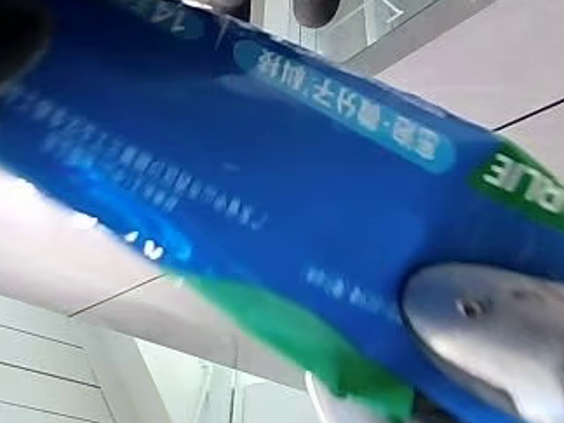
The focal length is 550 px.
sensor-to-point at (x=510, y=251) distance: 10.2cm
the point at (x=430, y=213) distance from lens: 10.2cm
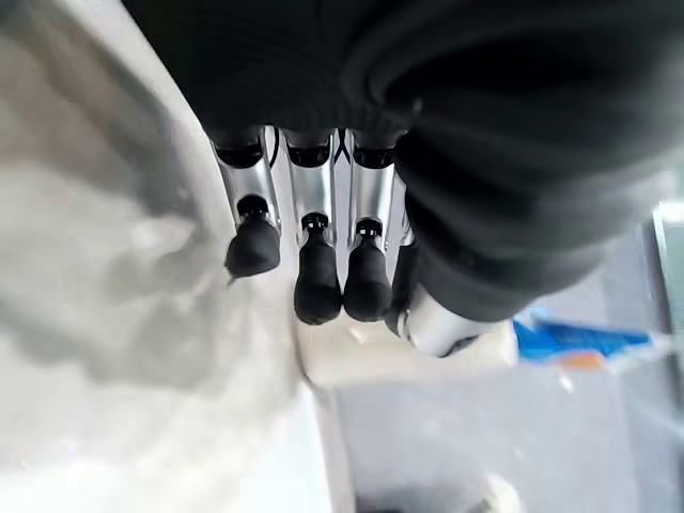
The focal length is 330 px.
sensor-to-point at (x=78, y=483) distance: 5.5cm
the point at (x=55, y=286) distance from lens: 5.7cm
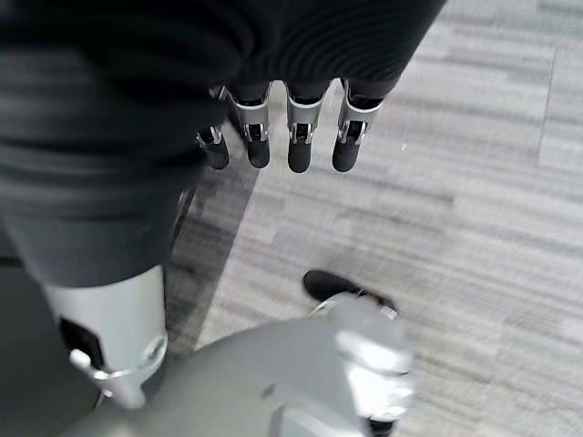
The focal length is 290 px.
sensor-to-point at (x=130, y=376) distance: 7.5cm
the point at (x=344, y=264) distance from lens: 58.3cm
